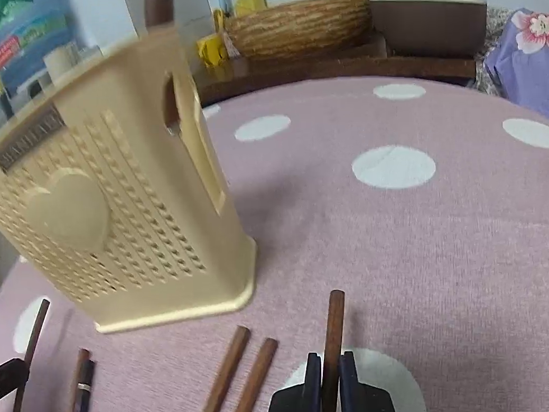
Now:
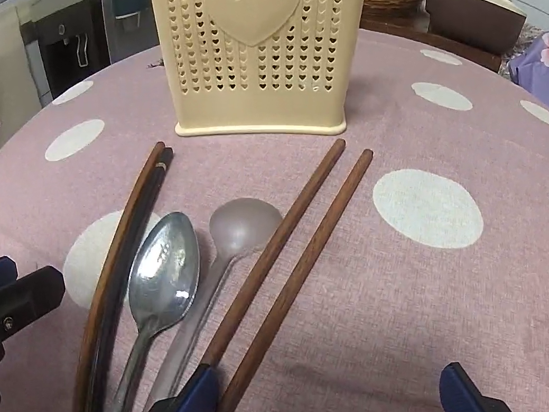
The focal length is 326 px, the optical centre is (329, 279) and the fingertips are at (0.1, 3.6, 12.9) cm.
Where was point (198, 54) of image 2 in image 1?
[64, 267]
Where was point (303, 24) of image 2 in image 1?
[126, 213]
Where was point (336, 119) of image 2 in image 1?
[235, 289]
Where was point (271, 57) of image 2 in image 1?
[124, 256]
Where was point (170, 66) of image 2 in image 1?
[51, 280]
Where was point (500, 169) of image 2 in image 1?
[469, 291]
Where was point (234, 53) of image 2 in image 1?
[90, 260]
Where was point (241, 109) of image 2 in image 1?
[135, 305]
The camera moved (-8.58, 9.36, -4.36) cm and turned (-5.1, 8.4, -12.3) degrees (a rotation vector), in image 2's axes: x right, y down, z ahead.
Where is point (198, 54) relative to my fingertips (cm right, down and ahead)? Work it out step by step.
Same point in image 1: (64, 267)
Lens distortion: too large to triangulate
Depth by eye ~ 16.3 cm
Right of the camera ~ -8.5 cm
Down from the camera ~ -14.8 cm
From the fingertips = (right, down, depth) - fingertips = (-8.5, -14.8, 16.3) - (0.1, 3.6, 12.9) = (-8.6, -18.4, 3.4) cm
Between the fingers? no
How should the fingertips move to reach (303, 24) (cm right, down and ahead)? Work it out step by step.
Same point in image 1: (126, 213)
Lens distortion: too large to triangulate
Depth by eye ~ 15.2 cm
Right of the camera ~ -1.6 cm
Down from the camera ~ -15.5 cm
From the fingertips = (right, down, depth) - fingertips = (-1.6, -15.5, 15.2) - (0.1, 3.6, 12.9) = (-1.7, -19.1, 2.3) cm
Between the fingers? no
